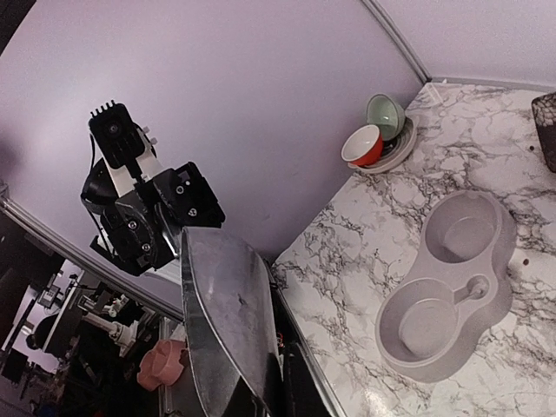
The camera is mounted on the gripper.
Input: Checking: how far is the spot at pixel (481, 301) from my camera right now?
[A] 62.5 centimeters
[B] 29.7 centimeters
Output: [B]
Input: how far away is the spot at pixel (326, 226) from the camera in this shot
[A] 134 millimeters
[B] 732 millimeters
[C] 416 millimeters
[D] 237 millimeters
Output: [B]
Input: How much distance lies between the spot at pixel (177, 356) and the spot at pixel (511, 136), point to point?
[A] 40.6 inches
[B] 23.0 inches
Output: [A]
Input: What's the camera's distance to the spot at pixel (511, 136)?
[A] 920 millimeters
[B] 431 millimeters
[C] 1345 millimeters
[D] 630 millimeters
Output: [B]
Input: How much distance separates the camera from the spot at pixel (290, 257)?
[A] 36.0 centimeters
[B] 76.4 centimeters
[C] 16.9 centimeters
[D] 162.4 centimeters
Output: [B]
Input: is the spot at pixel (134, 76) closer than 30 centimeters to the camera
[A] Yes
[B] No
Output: [B]
